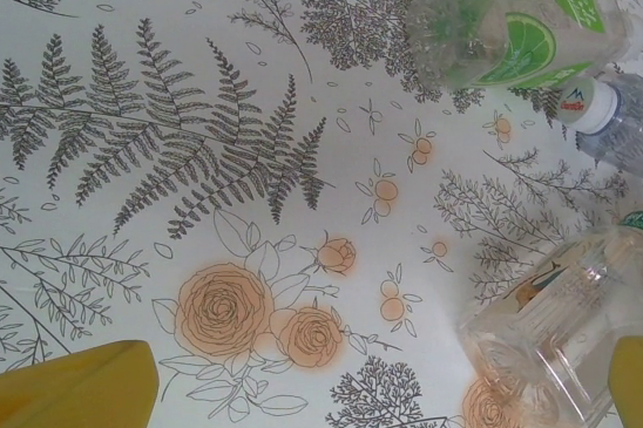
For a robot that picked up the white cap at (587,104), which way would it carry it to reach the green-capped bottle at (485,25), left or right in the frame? left
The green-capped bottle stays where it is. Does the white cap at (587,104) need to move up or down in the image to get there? up
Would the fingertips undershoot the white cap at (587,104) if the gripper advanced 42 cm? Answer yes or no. no
